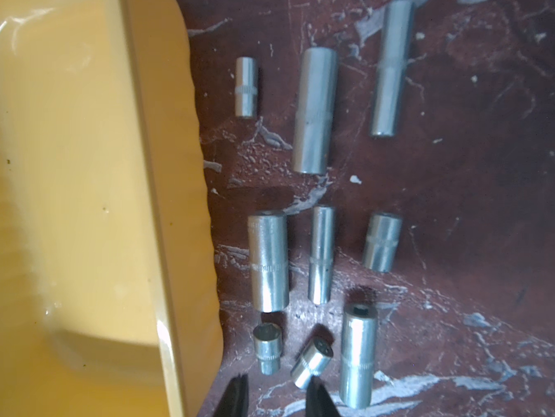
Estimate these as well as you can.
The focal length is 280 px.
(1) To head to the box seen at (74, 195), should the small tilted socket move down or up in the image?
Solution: Up
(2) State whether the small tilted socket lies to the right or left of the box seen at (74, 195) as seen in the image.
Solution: Right
